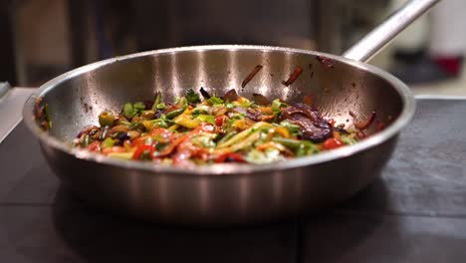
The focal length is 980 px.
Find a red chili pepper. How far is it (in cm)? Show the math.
Position in the image: (229, 157)
Endpoints: (215, 159), (242, 157)
Span in the image = √((242 - 215)² + (159 - 157)²) = 27 px
True span ≈ 2.0 cm
Depth = focal length · true span / span in the image = 980 · 2.0 / 27 = 72.6 cm
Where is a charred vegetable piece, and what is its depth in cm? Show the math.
Position in the image: (308, 122)
Endpoints: (286, 108), (331, 135)
Span in the image = √((331 - 286)² + (135 - 108)²) = 52 px
True span ≈ 4.4 cm
Depth = focal length · true span / span in the image = 980 · 4.4 / 52 = 82.9 cm
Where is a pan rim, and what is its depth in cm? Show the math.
Position in the image: (223, 167)
Endpoints: (26, 123), (411, 117)
Span in the image = √((411 - 26)² + (123 - 117)²) = 385 px
True span ≈ 26.1 cm
Depth = focal length · true span / span in the image = 980 · 26.1 / 385 = 66.4 cm
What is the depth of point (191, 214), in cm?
65.9
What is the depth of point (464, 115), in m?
0.902
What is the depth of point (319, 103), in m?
0.887
